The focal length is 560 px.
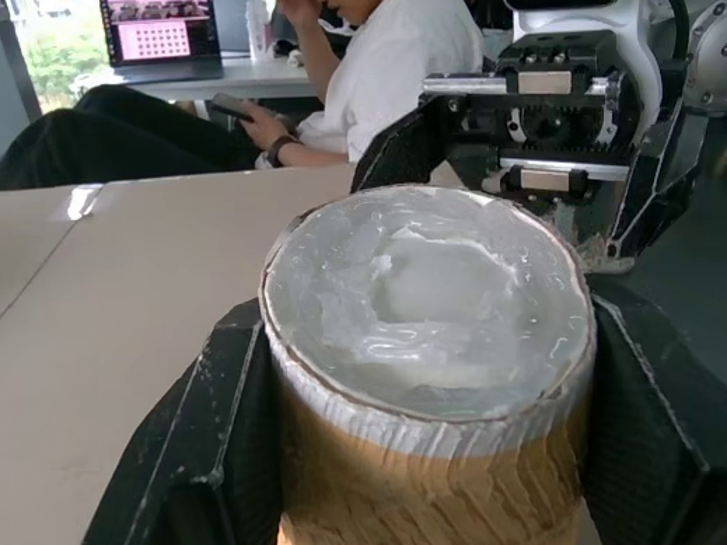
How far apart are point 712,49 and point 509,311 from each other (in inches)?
9.42

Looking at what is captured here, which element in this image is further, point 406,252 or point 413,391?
point 406,252

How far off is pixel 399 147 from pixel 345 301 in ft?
0.37

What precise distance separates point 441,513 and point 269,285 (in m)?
0.04

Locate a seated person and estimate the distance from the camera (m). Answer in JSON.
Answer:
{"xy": [383, 31], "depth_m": 0.899}

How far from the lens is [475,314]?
0.259 feet

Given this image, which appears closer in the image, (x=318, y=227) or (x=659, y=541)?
(x=659, y=541)

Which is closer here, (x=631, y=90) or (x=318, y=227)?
(x=318, y=227)

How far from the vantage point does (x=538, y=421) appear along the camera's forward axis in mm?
65

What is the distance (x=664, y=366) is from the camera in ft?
0.22

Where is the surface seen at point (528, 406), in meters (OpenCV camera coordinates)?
(0.019, 0.016, 0.064)

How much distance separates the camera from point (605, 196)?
179 mm

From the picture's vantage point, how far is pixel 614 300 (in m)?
0.08

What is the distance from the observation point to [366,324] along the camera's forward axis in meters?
0.08

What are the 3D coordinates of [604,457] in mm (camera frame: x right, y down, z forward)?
(32, 25, 74)

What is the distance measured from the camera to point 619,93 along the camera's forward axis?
0.17m

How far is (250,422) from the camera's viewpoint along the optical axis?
0.07m
